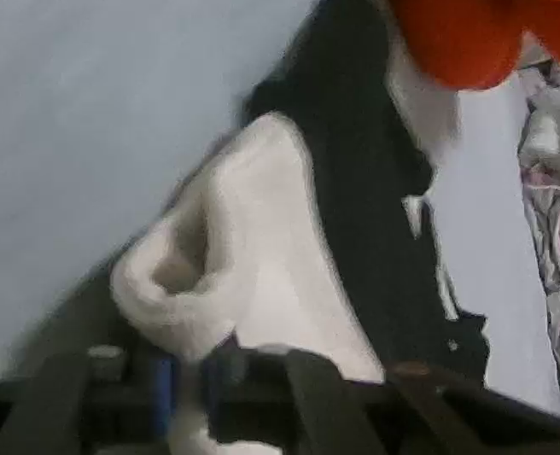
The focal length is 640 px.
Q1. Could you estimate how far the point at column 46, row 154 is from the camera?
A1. ~0.149 meters

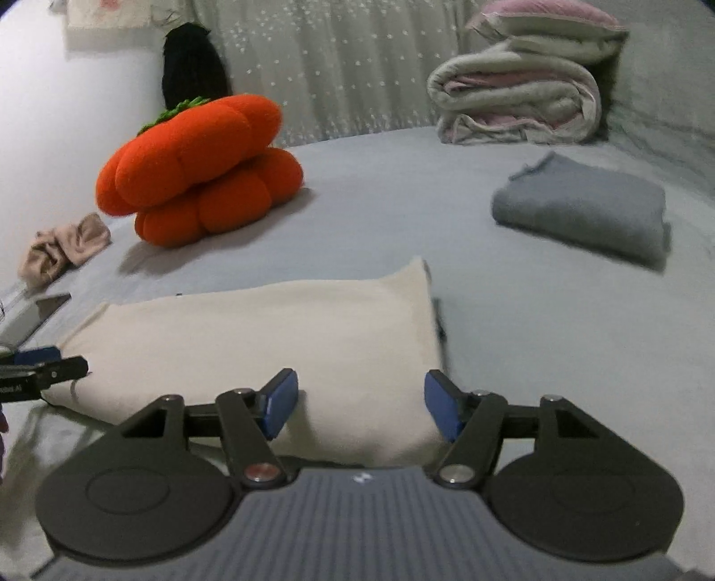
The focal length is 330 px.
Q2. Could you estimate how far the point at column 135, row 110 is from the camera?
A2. ~1.721 meters

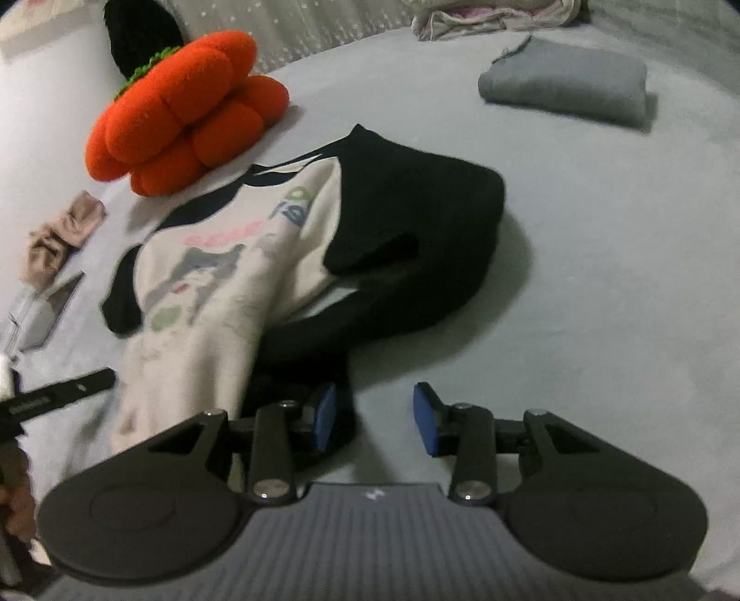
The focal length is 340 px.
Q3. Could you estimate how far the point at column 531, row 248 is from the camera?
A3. ~0.199 meters

